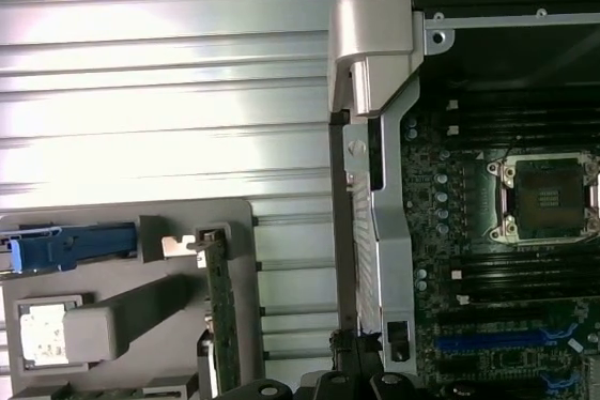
(1) Laying a cloth over one half of the frame, right or left, which half leaves the CPU socket covered?
Solution: right
(2) Would tapping the CPU socket from the left move it closer to the middle of the image?
Solution: no
